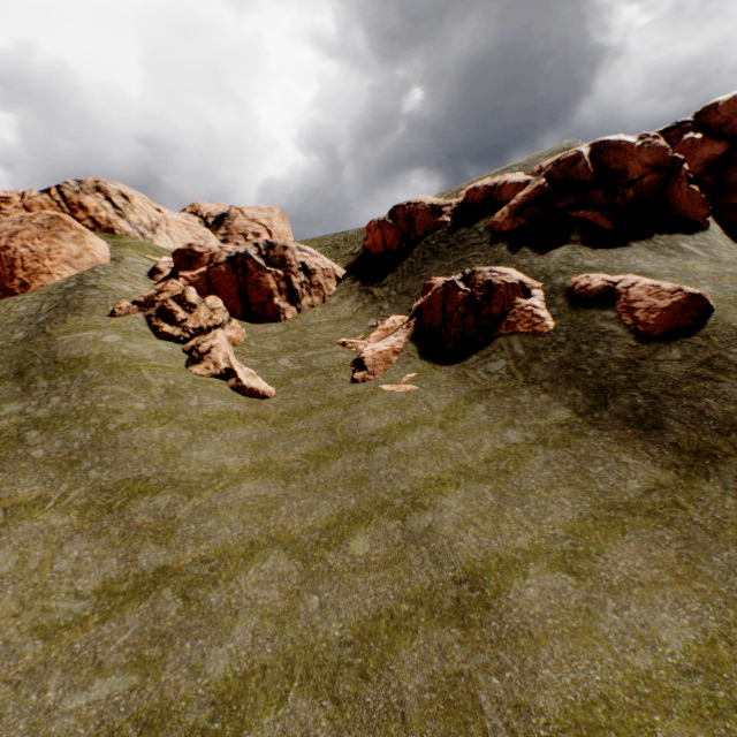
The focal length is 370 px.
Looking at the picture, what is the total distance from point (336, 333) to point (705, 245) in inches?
816

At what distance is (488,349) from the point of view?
17.0 m

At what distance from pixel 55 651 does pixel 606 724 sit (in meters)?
11.5

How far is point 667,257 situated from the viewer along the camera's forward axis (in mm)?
18109

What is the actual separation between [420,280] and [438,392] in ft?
36.6

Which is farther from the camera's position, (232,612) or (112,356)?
(112,356)

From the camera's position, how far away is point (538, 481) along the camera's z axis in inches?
444

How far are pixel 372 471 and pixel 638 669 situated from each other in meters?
7.84

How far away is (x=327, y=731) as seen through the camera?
714 cm

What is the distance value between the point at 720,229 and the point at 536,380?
17.3 m

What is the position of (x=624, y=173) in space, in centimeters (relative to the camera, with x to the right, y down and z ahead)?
(1446, -1102, 2080)

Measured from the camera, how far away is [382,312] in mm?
24109

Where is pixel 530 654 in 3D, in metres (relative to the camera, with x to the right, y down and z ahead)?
(3.26, 5.76, 7.42)

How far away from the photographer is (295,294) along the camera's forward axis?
2686 centimetres

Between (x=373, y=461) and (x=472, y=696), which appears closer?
(x=472, y=696)

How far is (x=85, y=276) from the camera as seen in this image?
80.8 ft

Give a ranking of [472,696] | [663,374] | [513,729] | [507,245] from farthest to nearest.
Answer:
[507,245]
[663,374]
[472,696]
[513,729]

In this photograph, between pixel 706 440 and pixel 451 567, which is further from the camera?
pixel 706 440

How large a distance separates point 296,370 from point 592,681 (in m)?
16.0

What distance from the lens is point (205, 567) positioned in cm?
1005

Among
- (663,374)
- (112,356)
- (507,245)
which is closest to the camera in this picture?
(663,374)

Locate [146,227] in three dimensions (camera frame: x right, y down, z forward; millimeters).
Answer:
(-28837, -18351, 47938)

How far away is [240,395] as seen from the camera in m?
17.0
